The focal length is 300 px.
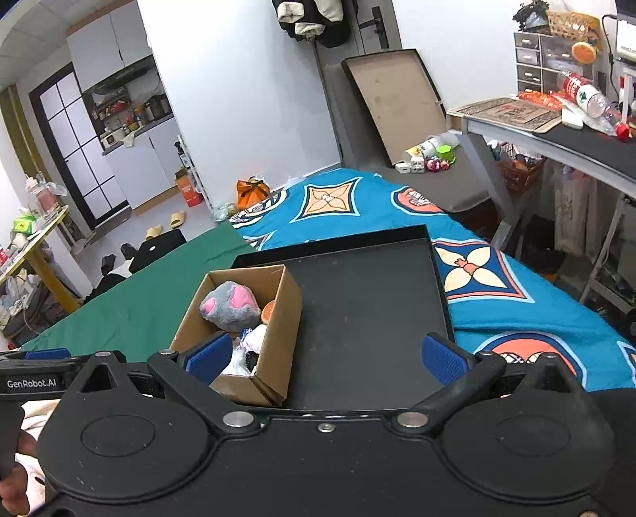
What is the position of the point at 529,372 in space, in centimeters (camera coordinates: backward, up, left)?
(-7.0, -3.4, -6.2)

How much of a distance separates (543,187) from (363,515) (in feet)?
3.398

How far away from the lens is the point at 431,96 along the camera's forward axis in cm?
96.3

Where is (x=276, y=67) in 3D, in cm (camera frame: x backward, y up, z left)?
(-144.9, 113.6, 29.0)

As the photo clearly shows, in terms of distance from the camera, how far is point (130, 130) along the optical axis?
2268 millimetres

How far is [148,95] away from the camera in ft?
7.562

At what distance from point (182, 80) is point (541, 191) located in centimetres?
174.8

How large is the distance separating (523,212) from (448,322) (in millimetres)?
620

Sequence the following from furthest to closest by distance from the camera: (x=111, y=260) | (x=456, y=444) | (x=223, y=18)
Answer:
(x=111, y=260) > (x=223, y=18) > (x=456, y=444)

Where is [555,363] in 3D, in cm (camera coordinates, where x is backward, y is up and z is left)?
(-6.7, -3.1, -7.1)

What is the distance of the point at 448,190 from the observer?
2.427 ft

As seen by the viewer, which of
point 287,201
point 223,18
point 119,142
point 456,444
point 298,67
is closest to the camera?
point 456,444

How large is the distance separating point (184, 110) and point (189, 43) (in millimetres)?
402

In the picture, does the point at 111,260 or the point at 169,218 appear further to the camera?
the point at 169,218

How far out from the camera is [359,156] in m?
0.950

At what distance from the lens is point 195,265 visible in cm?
71.6

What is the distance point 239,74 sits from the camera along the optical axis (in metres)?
1.384

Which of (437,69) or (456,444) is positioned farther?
(437,69)

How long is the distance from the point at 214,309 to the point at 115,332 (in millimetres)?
404

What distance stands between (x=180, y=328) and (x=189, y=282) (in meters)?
0.299

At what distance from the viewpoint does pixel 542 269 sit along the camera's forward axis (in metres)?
0.689

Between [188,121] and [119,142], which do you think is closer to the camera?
[188,121]

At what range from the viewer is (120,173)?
223.7 centimetres
